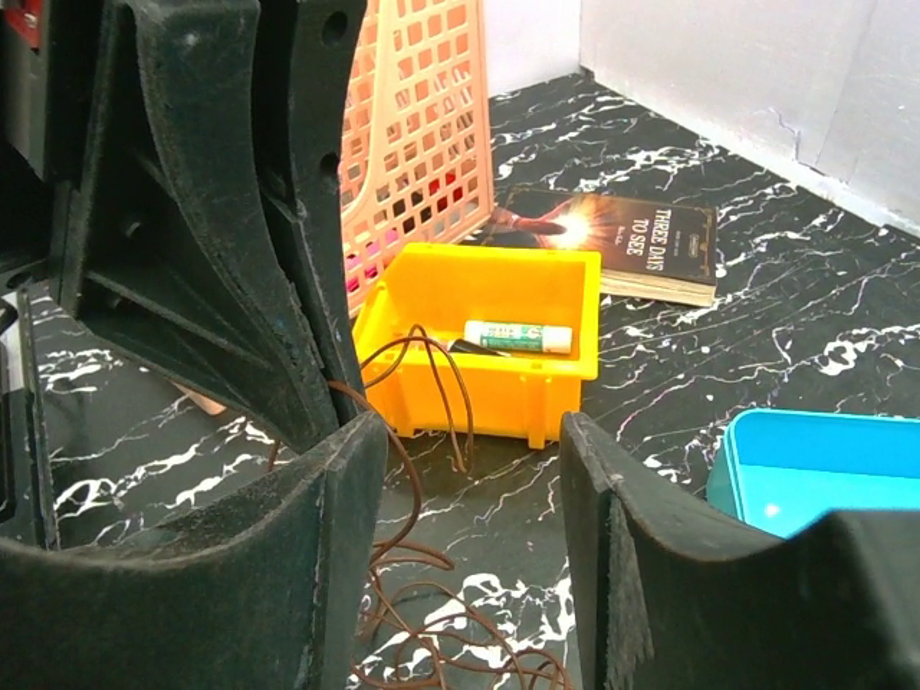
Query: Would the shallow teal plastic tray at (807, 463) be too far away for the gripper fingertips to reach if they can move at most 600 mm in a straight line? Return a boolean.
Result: False
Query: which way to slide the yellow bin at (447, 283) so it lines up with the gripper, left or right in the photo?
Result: Right
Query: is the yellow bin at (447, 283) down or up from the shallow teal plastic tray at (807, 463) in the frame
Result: Up
